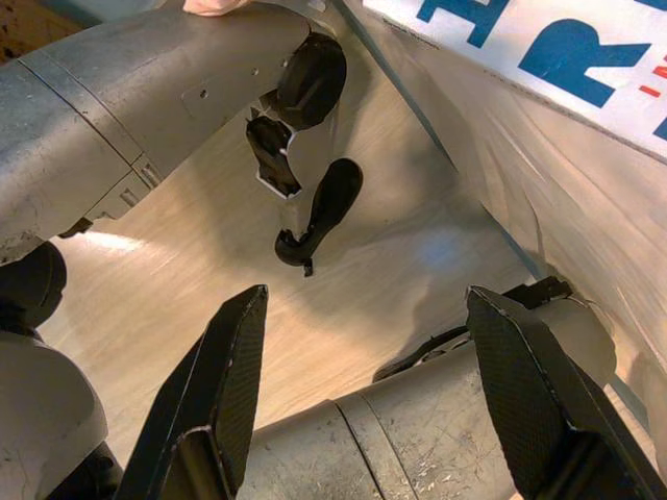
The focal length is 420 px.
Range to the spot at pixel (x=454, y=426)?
about 0.177m
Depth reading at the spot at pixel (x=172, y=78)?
about 0.223m
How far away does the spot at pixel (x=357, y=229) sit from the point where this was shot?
about 0.654m
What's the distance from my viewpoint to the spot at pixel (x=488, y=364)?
about 0.102m
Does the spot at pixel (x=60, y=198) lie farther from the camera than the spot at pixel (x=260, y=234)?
no
